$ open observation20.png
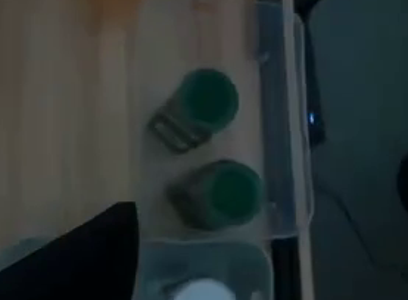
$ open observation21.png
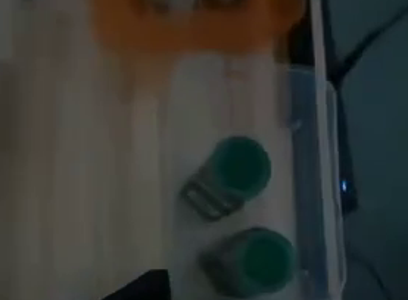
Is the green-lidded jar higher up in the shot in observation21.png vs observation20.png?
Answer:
no
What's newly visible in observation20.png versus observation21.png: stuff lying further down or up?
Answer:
down
